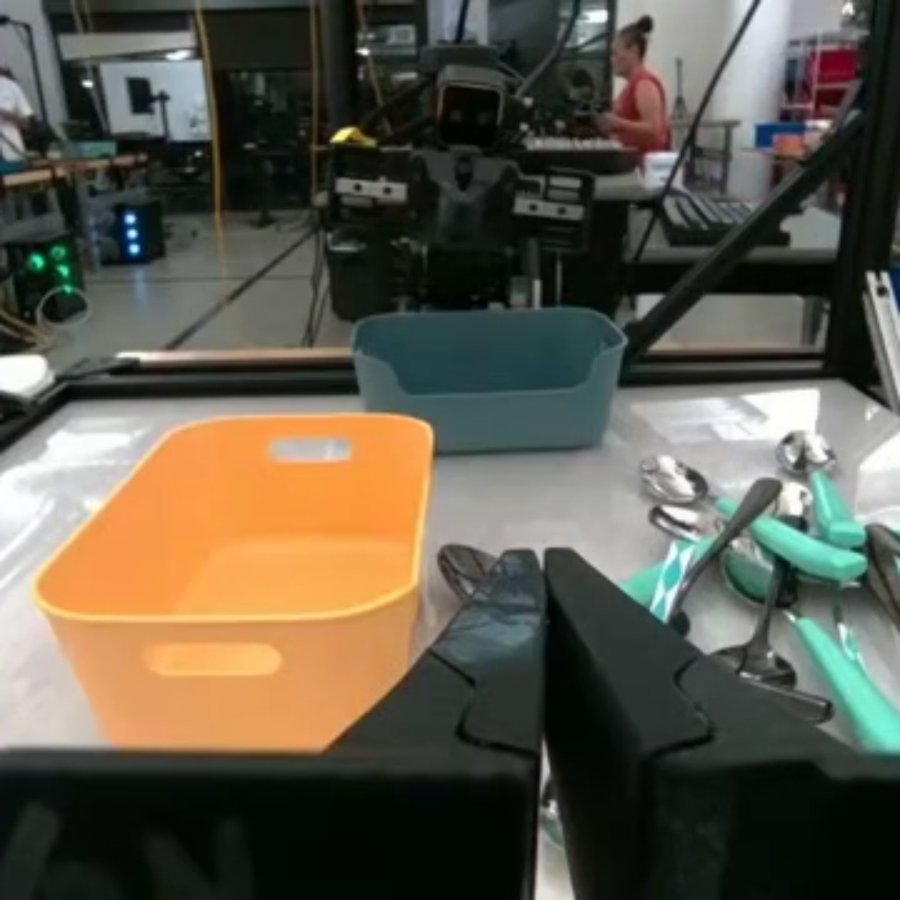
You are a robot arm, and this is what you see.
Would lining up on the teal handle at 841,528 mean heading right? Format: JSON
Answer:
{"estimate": true}
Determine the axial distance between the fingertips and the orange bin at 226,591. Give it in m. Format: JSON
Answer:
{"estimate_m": 0.270}
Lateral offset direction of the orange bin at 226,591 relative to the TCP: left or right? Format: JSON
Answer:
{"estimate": "left"}
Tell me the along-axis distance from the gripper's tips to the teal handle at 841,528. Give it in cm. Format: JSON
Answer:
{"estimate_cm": 27.5}
